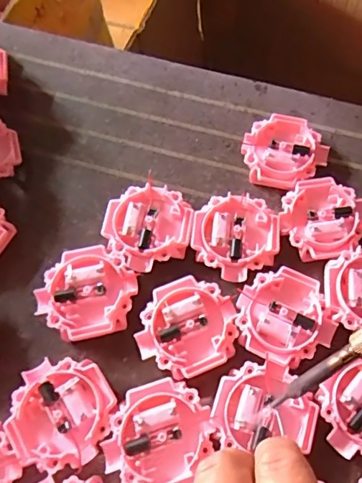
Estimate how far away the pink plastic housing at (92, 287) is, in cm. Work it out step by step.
Edge pixels: (33, 292), (137, 292)
Real size ≈ 6.0 cm
Size in pixels = 137 − 33 = 104 px
Focal length ≈ 460 px
Depth = focal length × real size / size in pixels = 460 × 6.0 / 104 = 26.5 cm
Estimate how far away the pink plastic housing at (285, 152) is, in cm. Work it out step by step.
Edge pixels: (241, 150), (329, 150)
Real size ≈ 5.9 cm
Size in pixels = 329 − 241 = 88 px
Depth = focal length × real size / size in pixels = 460 × 5.9 / 88 = 30.8 cm
